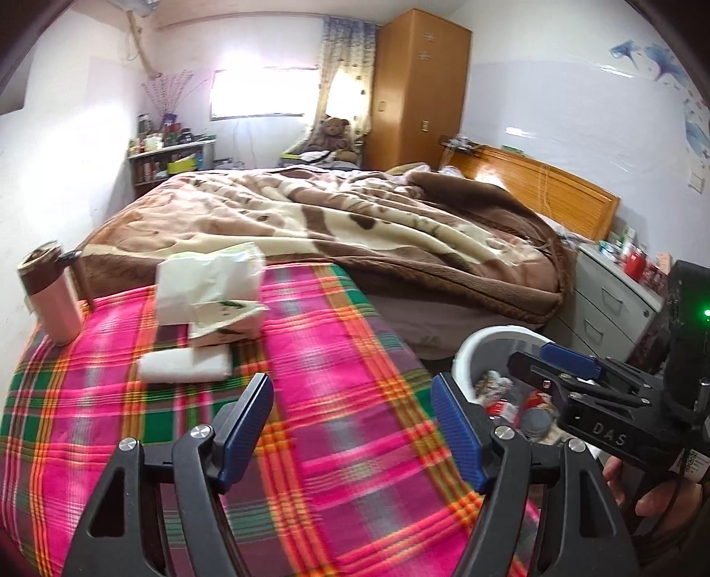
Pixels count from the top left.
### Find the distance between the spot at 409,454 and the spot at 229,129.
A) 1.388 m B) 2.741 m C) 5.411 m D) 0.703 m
B)

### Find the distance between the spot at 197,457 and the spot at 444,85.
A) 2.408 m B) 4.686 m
A)

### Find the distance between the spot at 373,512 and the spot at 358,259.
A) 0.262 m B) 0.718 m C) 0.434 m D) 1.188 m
C)

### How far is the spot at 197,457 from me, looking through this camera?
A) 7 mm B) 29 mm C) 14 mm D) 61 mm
D)

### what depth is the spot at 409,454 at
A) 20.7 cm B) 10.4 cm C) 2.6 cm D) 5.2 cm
A)

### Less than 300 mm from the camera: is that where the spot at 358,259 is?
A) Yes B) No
B)

